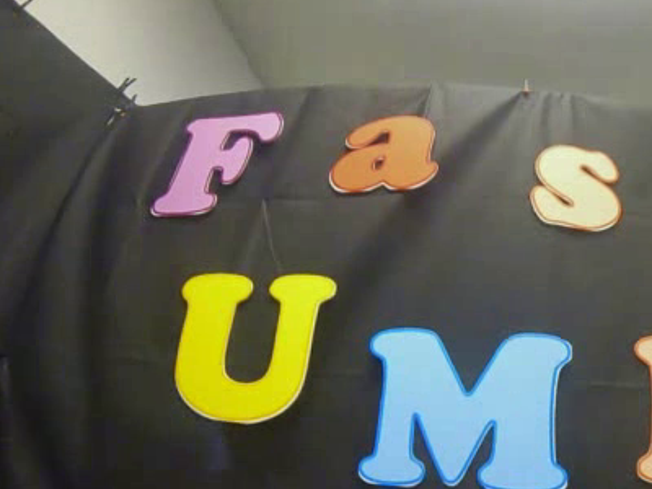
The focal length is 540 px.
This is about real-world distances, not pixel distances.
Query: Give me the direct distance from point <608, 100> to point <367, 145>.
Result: Approximately 0.63 metres
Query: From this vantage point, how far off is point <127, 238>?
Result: Approximately 1.31 metres
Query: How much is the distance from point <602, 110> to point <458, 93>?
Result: Approximately 0.37 metres
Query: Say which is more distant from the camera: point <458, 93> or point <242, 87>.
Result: Point <242, 87>
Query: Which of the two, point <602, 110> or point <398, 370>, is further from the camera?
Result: Point <602, 110>
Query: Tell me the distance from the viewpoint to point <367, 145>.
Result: Approximately 1.24 metres
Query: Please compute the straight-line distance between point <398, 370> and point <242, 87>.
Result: Approximately 3.25 metres
